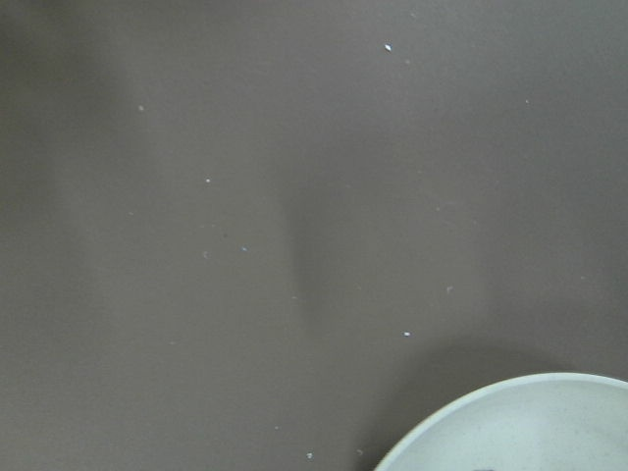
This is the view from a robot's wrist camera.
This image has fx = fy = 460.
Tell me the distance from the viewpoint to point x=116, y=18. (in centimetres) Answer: 21.4 centimetres.
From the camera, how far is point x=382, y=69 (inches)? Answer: 8.7 inches.
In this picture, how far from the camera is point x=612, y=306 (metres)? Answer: 0.224 metres.
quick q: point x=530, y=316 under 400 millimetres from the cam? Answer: Yes.
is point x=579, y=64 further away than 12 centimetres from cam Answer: Yes.
